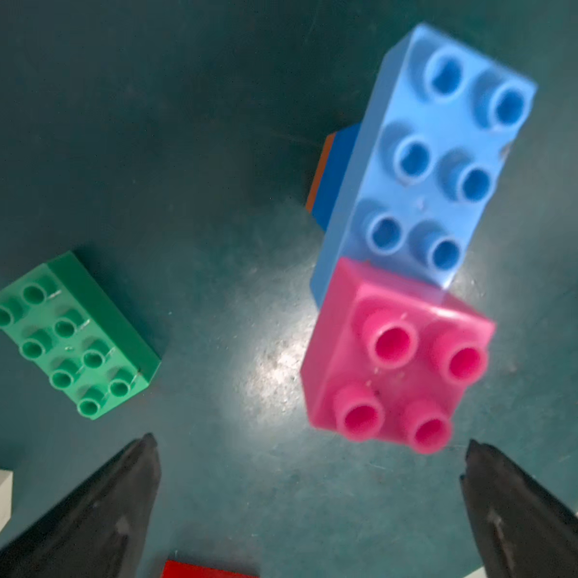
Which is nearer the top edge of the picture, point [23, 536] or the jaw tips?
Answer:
the jaw tips
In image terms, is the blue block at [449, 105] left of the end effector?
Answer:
nope
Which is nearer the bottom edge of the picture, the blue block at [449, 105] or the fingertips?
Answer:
the fingertips
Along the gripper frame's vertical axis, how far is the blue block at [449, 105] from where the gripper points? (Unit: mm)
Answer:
88 up
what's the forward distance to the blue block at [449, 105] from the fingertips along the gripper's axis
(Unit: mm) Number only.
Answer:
18
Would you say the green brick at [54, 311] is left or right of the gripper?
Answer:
left
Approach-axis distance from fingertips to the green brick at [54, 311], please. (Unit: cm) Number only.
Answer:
4.7
